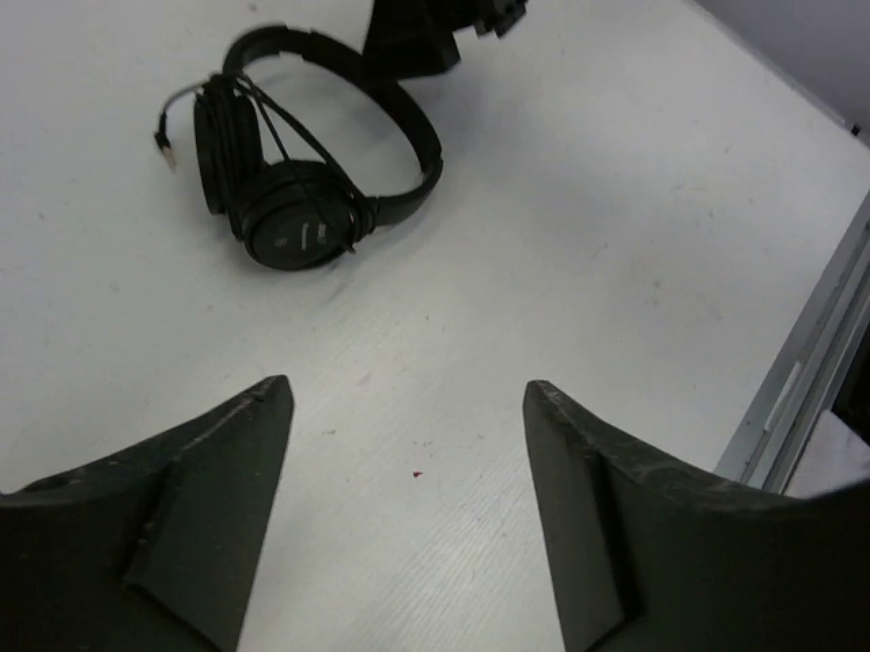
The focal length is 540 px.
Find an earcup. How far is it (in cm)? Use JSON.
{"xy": [286, 234], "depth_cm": 29.9}
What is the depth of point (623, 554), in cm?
7.7
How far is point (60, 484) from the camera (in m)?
0.08
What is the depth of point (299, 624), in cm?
26.7
